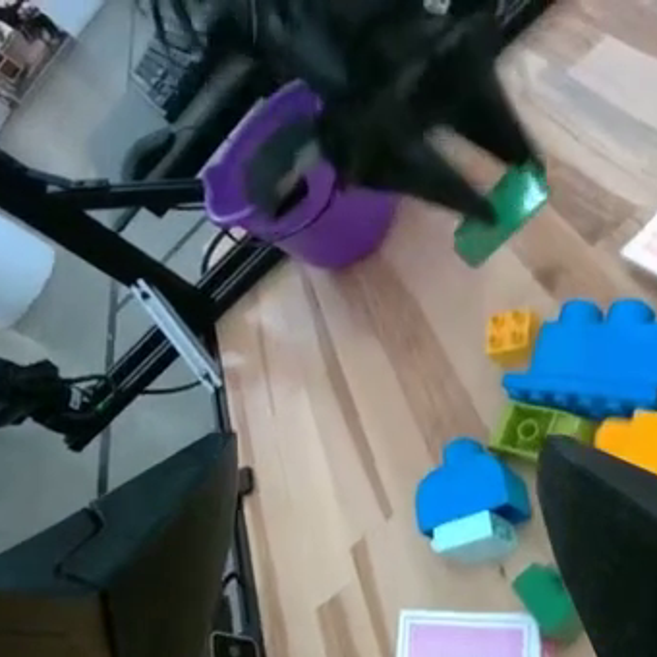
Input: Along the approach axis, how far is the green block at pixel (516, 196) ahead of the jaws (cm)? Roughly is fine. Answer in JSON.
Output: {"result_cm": 21}
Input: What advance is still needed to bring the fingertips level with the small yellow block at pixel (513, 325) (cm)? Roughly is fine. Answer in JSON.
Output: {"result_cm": 32}
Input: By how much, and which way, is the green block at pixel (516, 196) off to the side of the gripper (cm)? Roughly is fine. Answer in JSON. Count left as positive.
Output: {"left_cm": -8}
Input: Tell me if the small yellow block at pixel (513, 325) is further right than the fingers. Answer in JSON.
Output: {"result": true}
